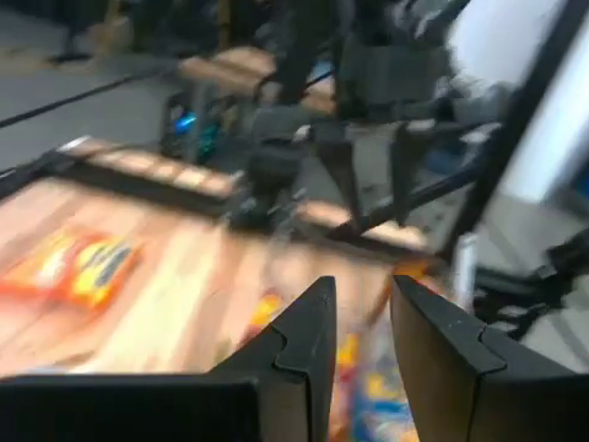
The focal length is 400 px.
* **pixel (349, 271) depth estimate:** 69.8 cm
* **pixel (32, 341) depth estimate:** 43.8 cm
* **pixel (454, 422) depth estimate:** 6.3 cm
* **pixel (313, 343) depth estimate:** 6.7 cm
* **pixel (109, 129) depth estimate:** 320.0 cm
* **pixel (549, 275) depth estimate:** 75.1 cm
